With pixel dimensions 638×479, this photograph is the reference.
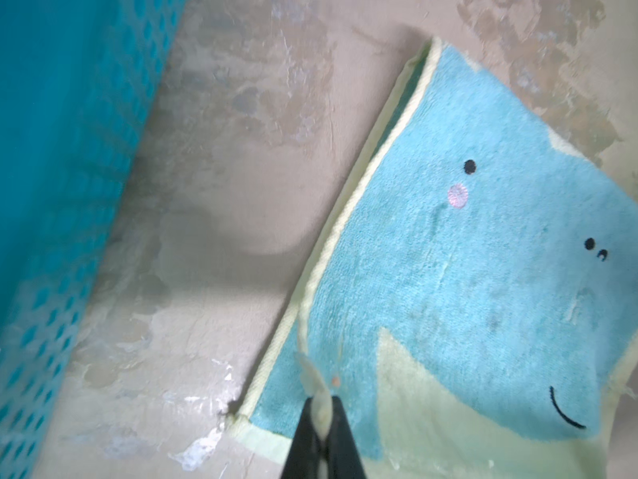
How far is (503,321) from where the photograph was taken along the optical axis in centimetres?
17.0

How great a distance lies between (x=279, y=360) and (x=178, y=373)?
2.07 inches

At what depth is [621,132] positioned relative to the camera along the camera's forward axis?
19.9cm

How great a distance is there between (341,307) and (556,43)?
0.230m

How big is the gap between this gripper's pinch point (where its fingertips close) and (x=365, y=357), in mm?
63

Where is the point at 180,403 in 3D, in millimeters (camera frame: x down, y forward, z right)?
(81, 146, -73)

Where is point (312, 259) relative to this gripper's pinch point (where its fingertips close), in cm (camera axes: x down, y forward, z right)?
(-3.8, 5.8, -0.5)

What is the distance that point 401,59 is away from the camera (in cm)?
15.9

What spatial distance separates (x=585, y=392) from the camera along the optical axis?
7.45 inches

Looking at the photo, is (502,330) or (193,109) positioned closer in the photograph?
(193,109)

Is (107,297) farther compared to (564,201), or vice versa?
(564,201)

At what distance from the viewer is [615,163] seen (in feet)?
0.653

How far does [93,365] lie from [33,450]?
3.6 centimetres

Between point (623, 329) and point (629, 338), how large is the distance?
0.44 inches

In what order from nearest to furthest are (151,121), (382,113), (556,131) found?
(151,121), (382,113), (556,131)

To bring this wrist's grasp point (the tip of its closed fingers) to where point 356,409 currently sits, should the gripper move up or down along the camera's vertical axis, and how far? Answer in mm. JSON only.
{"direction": "down", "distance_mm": 38}

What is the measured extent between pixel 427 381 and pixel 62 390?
19.1 cm

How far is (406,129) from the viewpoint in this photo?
150 millimetres

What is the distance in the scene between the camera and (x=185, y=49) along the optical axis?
0.446 feet

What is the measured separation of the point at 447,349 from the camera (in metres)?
0.162

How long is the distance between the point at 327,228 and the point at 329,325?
50mm

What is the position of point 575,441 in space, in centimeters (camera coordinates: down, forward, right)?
(13.3, 19.0, 18.1)

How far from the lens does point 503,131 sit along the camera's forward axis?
0.528 feet

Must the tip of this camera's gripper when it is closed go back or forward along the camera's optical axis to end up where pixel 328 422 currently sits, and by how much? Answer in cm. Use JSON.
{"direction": "back", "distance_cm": 1.9}

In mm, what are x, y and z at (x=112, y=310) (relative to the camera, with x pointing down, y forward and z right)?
(33, 136, -103)

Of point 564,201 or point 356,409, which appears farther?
point 564,201

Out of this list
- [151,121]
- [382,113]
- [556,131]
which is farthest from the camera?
[556,131]
